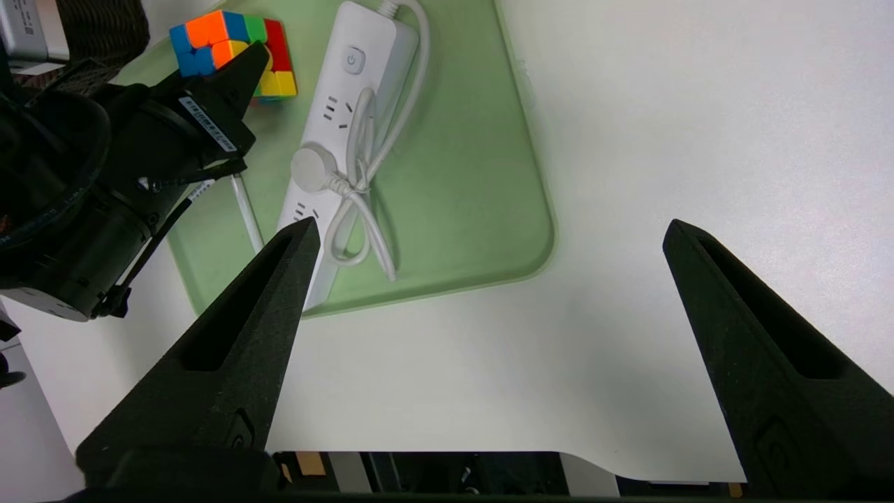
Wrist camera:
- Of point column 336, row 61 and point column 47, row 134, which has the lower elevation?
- point column 336, row 61
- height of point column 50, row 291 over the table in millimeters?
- 196 mm
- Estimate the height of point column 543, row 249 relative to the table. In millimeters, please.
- 0 mm
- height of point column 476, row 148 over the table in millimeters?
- 0 mm
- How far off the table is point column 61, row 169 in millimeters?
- 177 mm
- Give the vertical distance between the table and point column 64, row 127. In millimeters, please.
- 168 mm
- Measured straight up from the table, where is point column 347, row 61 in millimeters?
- 37 mm
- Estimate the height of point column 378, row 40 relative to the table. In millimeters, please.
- 34 mm
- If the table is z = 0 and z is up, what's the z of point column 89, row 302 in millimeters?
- 182 mm
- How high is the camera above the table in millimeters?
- 309 mm
